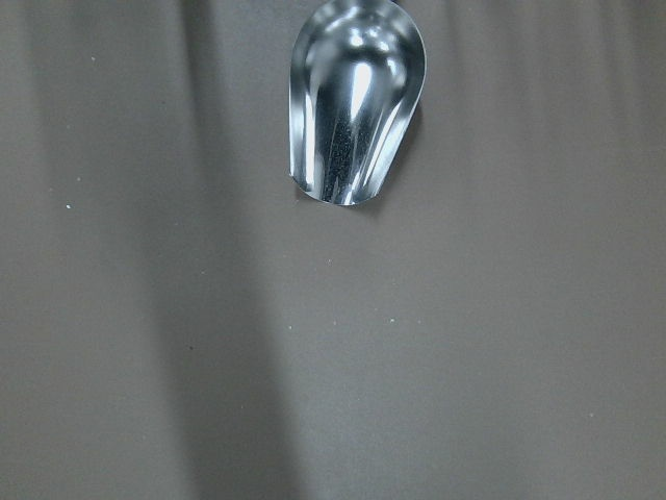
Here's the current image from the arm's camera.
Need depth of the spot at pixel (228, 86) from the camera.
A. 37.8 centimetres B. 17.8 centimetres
A.
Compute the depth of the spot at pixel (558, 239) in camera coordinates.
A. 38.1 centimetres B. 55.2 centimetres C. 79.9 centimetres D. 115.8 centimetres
A.
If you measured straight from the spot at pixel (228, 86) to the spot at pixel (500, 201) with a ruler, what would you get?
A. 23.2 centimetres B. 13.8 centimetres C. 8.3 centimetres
A.
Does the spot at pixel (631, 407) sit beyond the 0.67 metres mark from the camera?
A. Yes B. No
B.
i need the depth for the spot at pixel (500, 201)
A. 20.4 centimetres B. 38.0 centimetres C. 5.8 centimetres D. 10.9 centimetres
B.
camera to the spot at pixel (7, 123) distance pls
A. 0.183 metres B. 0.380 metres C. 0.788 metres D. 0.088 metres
B.
